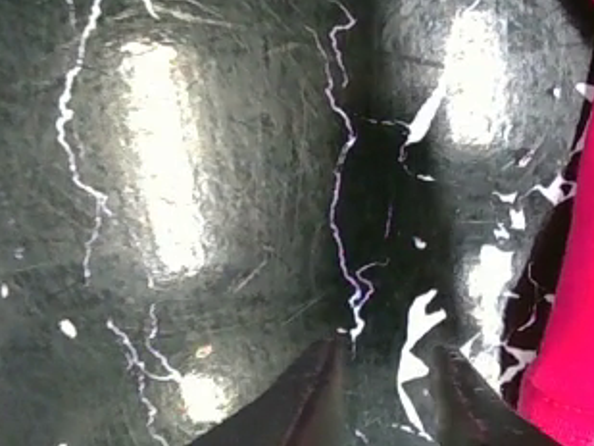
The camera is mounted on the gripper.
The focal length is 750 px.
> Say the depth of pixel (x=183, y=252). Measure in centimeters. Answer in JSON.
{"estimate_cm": 16.3}
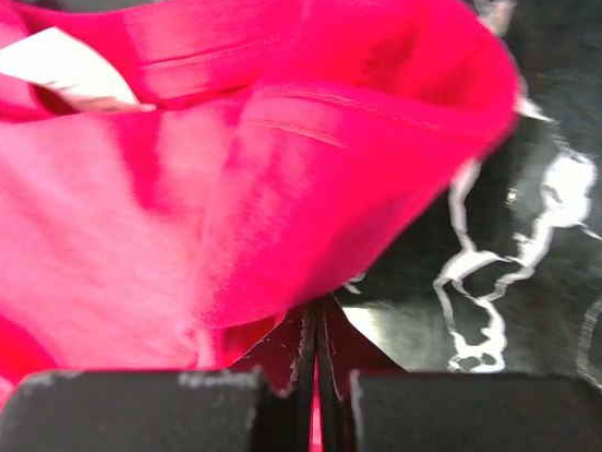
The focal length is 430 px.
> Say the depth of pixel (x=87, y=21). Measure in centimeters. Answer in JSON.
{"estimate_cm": 13.2}
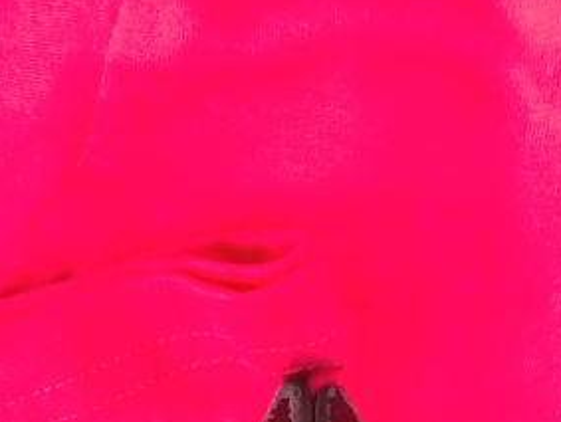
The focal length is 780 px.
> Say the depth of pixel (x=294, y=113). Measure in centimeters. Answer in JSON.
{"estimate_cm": 14.5}
